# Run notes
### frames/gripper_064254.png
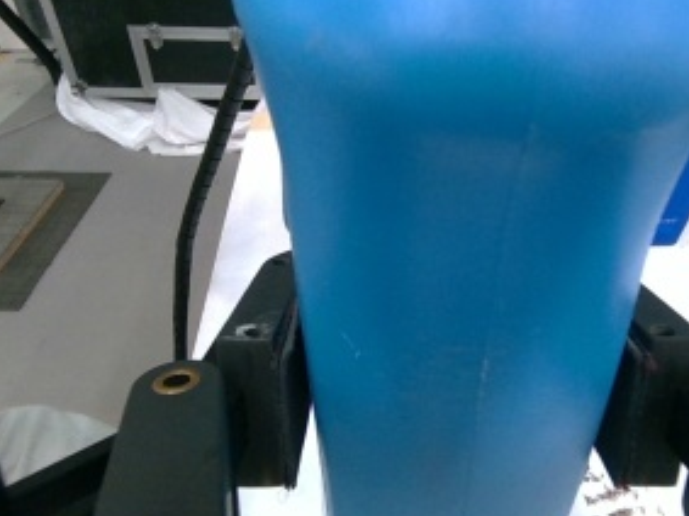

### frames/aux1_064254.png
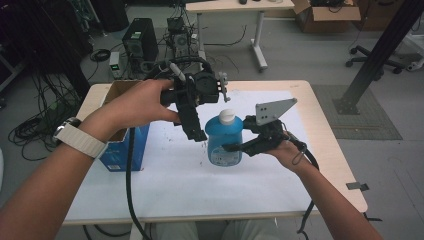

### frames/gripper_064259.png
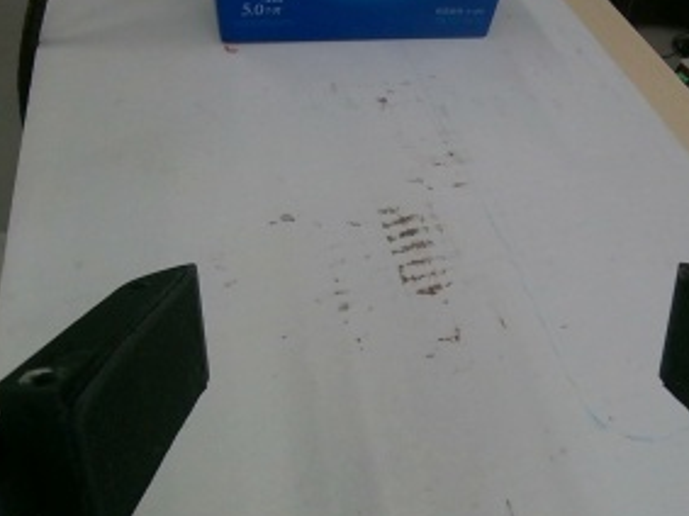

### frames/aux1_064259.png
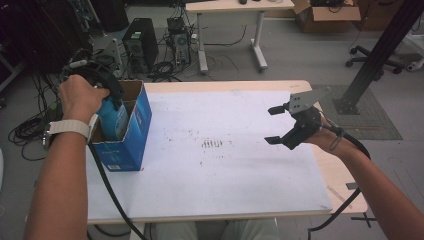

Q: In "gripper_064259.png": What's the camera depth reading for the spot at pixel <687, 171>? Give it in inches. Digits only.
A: 16.0
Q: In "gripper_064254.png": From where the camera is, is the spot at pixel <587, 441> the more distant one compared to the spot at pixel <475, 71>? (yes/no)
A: yes
